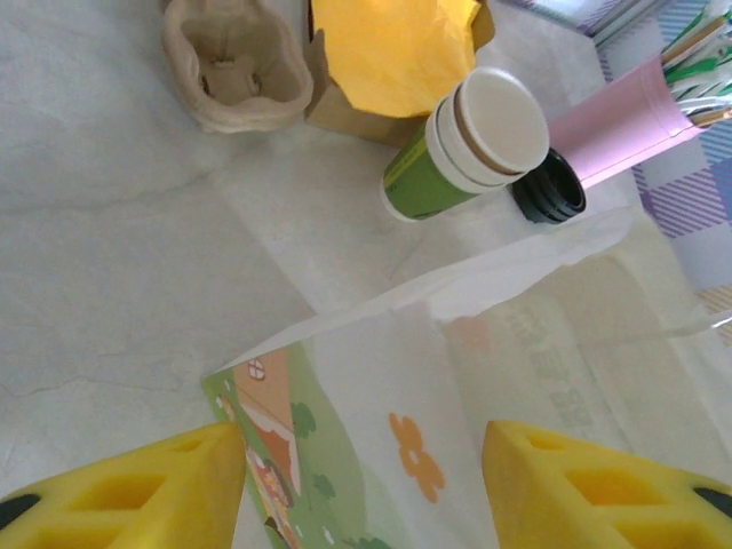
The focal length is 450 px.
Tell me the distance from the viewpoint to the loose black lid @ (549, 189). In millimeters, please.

502 millimeters

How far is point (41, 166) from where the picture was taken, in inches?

12.2 inches

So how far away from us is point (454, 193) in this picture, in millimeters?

373 millimeters

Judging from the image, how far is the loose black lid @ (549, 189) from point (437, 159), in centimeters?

21.2 centimeters

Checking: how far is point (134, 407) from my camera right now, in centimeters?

29.8 centimeters

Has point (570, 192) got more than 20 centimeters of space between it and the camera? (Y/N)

Y

